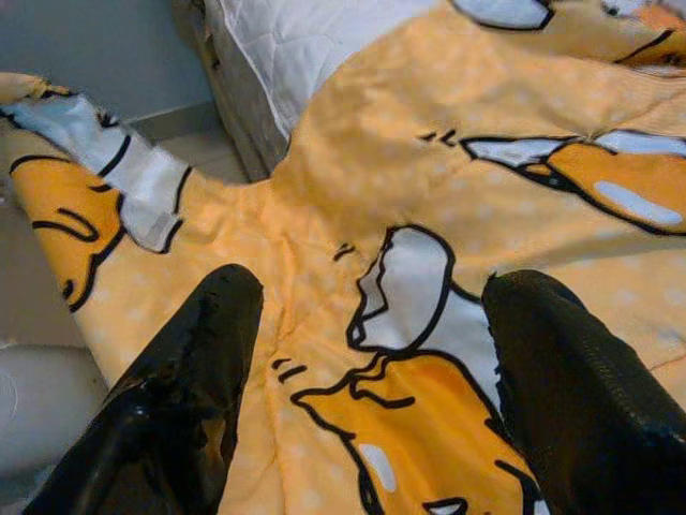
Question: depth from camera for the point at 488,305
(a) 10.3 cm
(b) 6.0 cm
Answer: a

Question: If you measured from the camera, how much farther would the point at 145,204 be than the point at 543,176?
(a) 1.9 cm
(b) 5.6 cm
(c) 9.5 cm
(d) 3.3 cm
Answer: c

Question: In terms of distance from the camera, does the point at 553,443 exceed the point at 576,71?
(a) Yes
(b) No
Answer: b

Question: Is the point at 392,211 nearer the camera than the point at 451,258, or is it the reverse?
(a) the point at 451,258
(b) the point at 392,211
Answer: a

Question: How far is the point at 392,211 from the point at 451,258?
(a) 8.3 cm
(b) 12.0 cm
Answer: a

